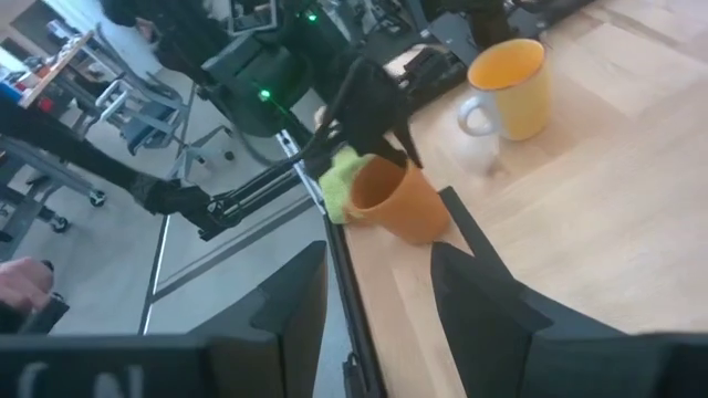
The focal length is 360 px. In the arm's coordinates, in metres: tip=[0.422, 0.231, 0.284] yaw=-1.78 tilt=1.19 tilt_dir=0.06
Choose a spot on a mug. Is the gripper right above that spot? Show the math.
Mug: pixel (399, 199)
Spot straight below the gripper: (514, 380)
Gap right in the picture: about -0.071 m
Gap up in the picture: about 0.199 m
Picture right, in the arm's axes = (cos(yaw), sin(yaw)) = (cos(-1.78), sin(-1.78)) = (-0.208, -0.978)
Picture up, in the arm's axes = (-sin(yaw), cos(yaw)) = (0.978, -0.208)
Move = gap right * picture right + gap up * picture up = -0.071 * (-0.208, -0.978) + 0.199 * (0.978, -0.208) = (0.209, 0.028) m
Goal = tip + move = (0.422, 0.231) + (0.209, 0.028) = (0.631, 0.259) m
Distance to move = sqrt(0.209^2 + 0.028^2) = 0.211 m
Lined up (within 0.02 m)? 0.211 >= 0.02, so no
